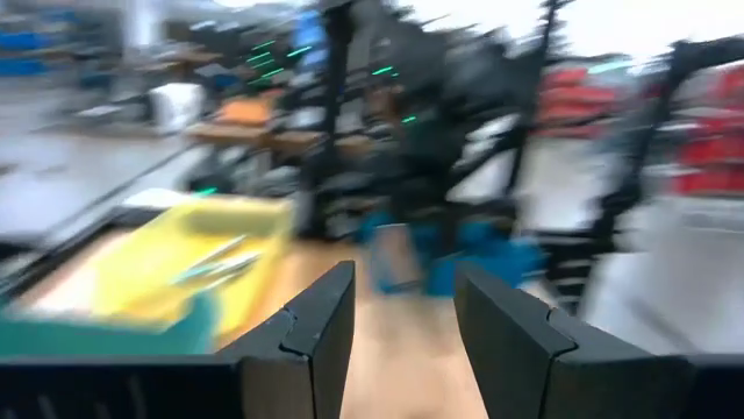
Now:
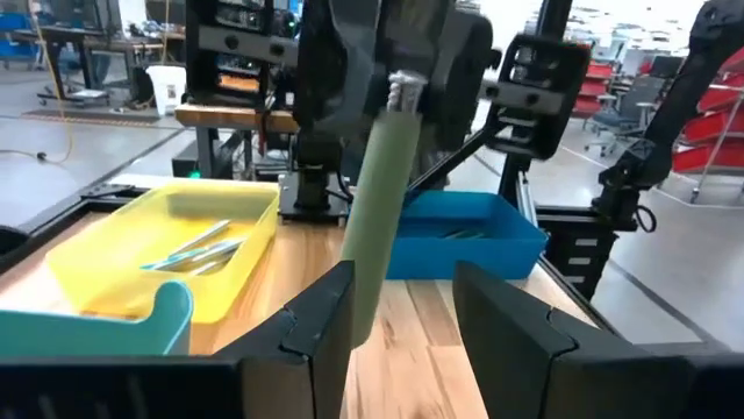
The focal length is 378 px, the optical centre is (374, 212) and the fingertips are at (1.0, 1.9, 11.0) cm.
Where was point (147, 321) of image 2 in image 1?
[171, 330]
